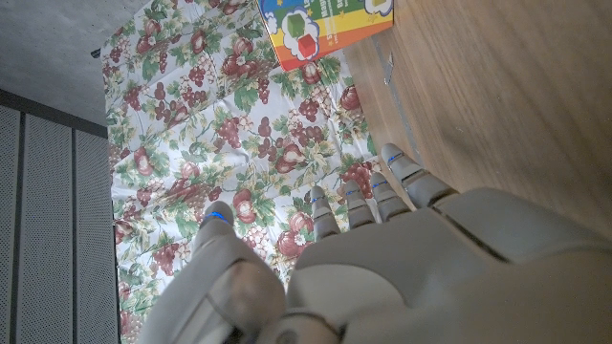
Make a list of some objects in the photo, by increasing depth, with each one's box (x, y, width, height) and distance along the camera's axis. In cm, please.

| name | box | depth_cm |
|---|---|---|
| colorful cardboard box | [259, 0, 134, 71] | 21.7 |
| floral fruit-print tablecloth | [102, 0, 278, 343] | 65.5 |

